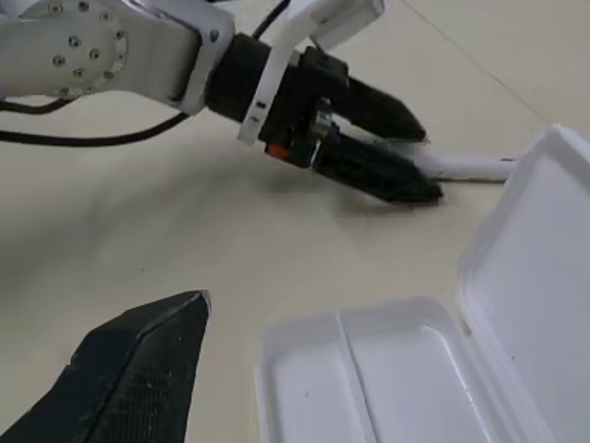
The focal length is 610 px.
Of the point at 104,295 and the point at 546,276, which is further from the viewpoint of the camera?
the point at 104,295

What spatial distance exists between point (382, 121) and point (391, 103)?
0.013 m

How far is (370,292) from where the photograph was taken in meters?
0.287

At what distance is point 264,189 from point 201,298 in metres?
0.270

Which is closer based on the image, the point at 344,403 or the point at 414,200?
the point at 344,403

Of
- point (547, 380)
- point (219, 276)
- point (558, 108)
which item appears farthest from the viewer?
point (558, 108)

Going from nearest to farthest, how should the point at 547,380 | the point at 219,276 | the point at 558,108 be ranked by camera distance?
1. the point at 547,380
2. the point at 219,276
3. the point at 558,108

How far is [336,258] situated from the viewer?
1.015ft

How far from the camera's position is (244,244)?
0.327 metres

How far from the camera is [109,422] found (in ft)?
0.217

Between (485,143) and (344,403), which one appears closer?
(344,403)

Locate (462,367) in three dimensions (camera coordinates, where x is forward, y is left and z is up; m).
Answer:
(0.244, -0.069, -0.061)

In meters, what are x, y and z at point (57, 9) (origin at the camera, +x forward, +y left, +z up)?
(0.288, 0.107, 0.096)

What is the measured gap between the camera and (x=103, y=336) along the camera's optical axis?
7.9 cm

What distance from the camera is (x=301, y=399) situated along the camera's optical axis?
243mm

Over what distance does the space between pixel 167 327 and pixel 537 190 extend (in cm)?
18.0

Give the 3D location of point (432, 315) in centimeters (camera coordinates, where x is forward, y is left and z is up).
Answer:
(26.8, -6.3, -4.2)

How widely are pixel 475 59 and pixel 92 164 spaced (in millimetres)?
323

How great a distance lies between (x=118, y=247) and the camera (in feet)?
1.114

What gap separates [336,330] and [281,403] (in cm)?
4.4

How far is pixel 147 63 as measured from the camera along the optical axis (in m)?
0.322

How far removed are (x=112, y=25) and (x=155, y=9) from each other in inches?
0.91

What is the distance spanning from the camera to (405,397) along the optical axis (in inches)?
9.32
